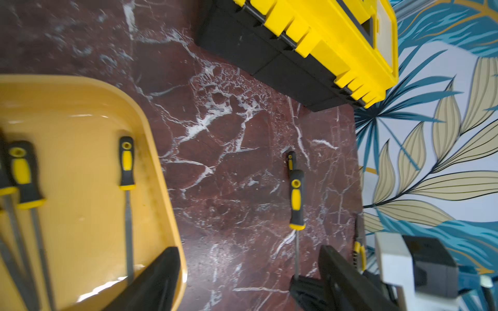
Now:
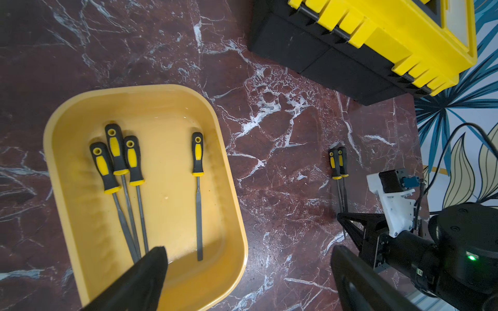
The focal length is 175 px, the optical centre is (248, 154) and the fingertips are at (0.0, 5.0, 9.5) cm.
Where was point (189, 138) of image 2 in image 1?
[116, 143]
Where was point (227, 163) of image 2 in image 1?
[160, 173]
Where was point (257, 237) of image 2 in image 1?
[204, 251]
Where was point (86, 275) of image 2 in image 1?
out of view
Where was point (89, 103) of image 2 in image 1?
out of view
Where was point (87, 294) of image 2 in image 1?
out of view
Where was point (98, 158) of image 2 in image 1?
out of view
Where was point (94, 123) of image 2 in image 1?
out of view
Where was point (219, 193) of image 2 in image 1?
[155, 208]
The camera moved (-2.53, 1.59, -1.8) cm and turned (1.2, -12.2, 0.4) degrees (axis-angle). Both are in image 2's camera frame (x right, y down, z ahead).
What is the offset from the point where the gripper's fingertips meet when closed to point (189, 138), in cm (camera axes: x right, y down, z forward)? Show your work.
In image 1: (116, 143)
Lens distortion: small
Corrected for the turn = (116, 143) rotated by (-1.2, 12.2, -0.4) degrees = (167, 148)
Shift in x = 167 − 189 = -22 px
Pixels from centre = 167 − 248 = -81 px
Depth = (focal length × move right − pixels from centre × move ahead) / shift = (175 × (-2.53) − (-81) × (-1.8)) / (-22) = (-442.75 − 145.8) / (-22) = -588.55 / (-22) = 26.8 cm
Right of the camera ≈ -9.0 cm
Down from the camera ≈ -2.3 cm
From the fingertips = (right, down, depth) − fingertips = (-9.0, -2.3, 26.8) − (0.0, 5.0, 9.5) = (-9.0, -7.3, 17.3) cm
Is that point where the fingertips would close? no
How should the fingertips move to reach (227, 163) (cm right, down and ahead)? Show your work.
In image 1: (160, 173)
Lens distortion: small
Corrected for the turn = (160, 173) rotated by (-1.2, 12.2, -0.4) degrees = (203, 176)
Shift in x = 203 − 227 = -24 px
Pixels from centre = 203 − 248 = -45 px
Depth = (focal length × move right − pixels from centre × move ahead) / shift = (175 × (-2.53) − (-45) × (-1.8)) / (-24) = (-442.75 − 81) / (-24) = -523.75 / (-24) = 21.8 cm
Right of the camera = (x − centre x) × depth / focal length = (227 − 248) × 21.8 / 175 = -2.6 cm
Down from the camera = (y − centre y) × depth / focal length = (163 − 154) × 21.8 / 175 = 1.1 cm
From the fingertips = (right, down, depth) − fingertips = (-2.6, 1.1, 21.8) − (0.0, 5.0, 9.5) = (-2.6, -3.9, 12.3) cm
Is that point where the fingertips would close? no
